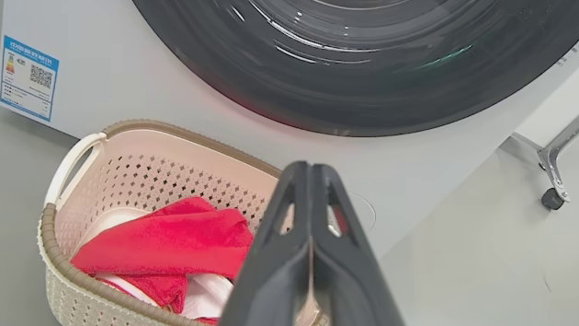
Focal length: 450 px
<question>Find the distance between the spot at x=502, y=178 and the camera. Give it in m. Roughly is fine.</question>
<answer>about 1.07 m</answer>
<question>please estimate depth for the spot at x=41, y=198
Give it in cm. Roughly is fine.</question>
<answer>about 54 cm</answer>
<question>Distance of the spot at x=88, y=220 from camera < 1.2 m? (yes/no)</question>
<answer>yes</answer>
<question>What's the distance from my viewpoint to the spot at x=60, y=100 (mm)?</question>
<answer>about 548 mm</answer>
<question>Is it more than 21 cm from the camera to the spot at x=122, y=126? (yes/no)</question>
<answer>yes</answer>
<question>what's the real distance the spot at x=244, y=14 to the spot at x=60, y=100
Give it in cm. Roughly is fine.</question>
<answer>about 27 cm</answer>
